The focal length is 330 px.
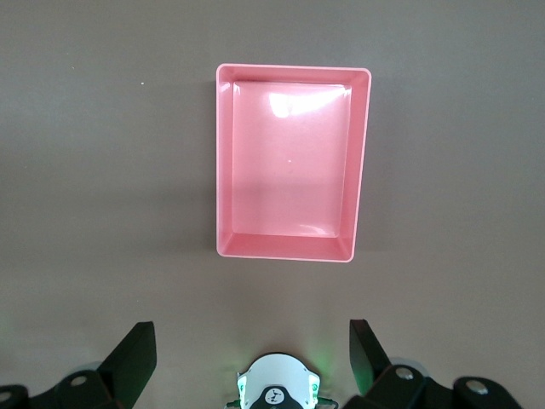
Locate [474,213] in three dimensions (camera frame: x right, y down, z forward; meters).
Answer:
(0.397, 0.015, 0.648)

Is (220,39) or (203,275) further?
(203,275)

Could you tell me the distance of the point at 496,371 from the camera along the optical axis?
733 millimetres

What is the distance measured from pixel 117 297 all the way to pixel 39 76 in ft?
1.55

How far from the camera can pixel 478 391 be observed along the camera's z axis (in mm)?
92

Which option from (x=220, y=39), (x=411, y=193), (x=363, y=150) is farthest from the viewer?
(x=411, y=193)

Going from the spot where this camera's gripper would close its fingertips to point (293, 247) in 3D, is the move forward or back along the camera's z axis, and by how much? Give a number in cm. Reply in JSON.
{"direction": "forward", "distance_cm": 45.9}

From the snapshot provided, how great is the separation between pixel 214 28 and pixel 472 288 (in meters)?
0.72

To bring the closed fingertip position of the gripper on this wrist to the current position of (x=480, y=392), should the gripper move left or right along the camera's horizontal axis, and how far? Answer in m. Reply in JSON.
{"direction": "right", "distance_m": 0.069}

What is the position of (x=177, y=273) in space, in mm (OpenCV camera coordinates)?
(-207, 146, 704)

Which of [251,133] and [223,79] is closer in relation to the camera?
[223,79]

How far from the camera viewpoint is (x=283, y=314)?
0.72 meters

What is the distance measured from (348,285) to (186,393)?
0.47 metres

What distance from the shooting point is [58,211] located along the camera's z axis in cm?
68.1

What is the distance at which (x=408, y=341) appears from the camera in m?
0.72

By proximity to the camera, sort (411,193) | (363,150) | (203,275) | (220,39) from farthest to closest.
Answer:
(203,275)
(411,193)
(220,39)
(363,150)

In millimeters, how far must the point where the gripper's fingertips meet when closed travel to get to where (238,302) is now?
577

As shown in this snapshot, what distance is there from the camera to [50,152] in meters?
0.65

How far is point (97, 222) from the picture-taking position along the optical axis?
684mm

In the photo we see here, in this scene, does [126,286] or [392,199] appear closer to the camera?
[392,199]

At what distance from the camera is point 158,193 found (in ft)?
2.18

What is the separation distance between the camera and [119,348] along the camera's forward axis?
0.403ft

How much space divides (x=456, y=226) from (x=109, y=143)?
708 mm

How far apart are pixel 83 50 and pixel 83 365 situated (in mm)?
695

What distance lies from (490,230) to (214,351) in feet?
2.11

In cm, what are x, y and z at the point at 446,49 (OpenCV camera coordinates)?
(30.5, -27.6, 57.8)

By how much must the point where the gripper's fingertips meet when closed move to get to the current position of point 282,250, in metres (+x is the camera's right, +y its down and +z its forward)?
(0.026, 0.023, 0.444)
